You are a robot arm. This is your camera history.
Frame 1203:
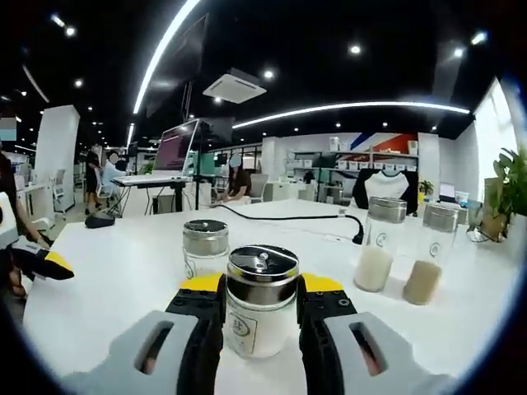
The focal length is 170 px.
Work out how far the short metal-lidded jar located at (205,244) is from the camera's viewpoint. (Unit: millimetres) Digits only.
141
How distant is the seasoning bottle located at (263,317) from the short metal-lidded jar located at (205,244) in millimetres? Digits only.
80
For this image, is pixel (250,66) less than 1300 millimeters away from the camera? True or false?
False.
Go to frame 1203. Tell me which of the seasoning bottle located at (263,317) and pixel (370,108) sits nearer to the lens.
seasoning bottle located at (263,317)
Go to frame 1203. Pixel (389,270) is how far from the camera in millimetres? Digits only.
164
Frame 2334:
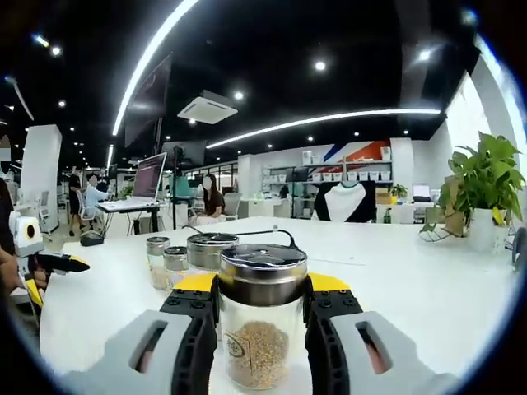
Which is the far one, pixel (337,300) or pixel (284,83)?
pixel (284,83)
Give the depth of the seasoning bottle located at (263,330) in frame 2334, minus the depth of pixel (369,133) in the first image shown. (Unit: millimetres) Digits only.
-4209
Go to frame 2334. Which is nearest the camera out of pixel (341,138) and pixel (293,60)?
pixel (293,60)
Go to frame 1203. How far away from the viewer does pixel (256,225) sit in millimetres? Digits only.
487
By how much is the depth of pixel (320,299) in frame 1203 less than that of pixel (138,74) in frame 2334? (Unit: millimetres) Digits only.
1352
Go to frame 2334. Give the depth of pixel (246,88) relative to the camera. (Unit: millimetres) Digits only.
2812
